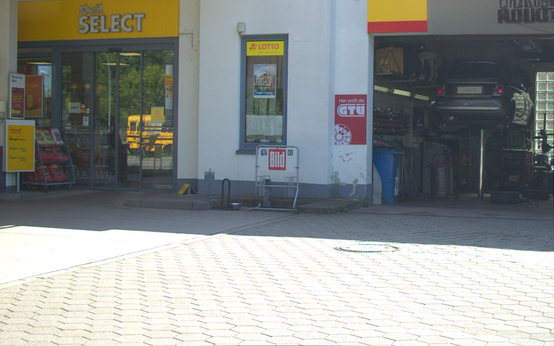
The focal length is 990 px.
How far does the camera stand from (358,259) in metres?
10.0

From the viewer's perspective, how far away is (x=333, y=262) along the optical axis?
9.81 m

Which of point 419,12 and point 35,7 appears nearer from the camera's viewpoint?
point 419,12

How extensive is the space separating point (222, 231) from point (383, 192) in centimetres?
640

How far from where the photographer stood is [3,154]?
18.8m

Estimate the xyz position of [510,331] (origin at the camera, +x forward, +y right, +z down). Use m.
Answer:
(6.65, 1.58, 1.08)

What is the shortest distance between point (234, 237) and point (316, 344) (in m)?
5.66

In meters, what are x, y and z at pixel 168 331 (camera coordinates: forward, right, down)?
(6.68, -0.72, 1.09)

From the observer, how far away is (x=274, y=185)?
17478 millimetres

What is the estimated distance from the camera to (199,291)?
8.13 metres

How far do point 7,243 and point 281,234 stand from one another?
3.27 m

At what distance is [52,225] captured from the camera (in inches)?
516

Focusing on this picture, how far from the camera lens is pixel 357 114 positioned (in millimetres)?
17891

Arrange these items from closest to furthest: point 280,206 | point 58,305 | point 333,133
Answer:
1. point 58,305
2. point 280,206
3. point 333,133

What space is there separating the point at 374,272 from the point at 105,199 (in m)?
9.08

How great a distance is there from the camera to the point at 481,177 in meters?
25.4

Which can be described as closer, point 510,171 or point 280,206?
point 280,206

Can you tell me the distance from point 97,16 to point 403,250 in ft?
36.3

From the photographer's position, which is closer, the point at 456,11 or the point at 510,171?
the point at 456,11

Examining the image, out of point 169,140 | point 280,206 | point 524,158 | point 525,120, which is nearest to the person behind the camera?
point 280,206

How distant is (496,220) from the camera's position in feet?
46.0

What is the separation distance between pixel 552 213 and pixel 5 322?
34.3 feet

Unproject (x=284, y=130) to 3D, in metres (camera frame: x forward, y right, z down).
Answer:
(18.53, 0.17, -0.73)
